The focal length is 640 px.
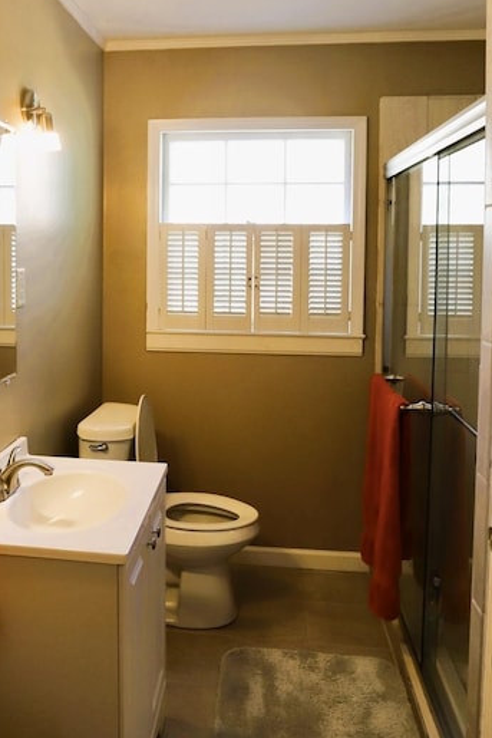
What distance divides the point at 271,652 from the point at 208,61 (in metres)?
2.54

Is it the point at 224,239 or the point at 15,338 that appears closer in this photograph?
the point at 15,338

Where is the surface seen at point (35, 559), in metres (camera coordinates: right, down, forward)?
(-0.50, 0.44, 1.53)

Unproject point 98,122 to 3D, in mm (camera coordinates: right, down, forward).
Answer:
(-696, -1165, 2855)

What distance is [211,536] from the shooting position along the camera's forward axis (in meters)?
2.66

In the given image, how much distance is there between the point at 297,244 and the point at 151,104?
3.19 feet

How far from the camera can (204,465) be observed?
10.5 feet

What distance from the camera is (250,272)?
3029 millimetres

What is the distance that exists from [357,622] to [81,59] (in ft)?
8.70

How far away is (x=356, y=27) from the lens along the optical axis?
9.09ft

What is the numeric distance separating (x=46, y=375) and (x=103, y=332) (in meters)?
0.79

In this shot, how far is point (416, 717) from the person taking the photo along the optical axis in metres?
2.39

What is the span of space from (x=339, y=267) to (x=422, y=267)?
2.05ft

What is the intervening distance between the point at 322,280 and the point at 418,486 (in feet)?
3.27

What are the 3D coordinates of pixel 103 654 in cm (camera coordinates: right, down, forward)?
(-34, 65, 157)

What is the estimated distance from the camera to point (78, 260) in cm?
269

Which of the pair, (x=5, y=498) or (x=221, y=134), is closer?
(x=5, y=498)

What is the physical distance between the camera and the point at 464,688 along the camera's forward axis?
82.7 inches

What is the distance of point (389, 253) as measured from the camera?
2975 mm

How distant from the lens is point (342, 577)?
10.7ft
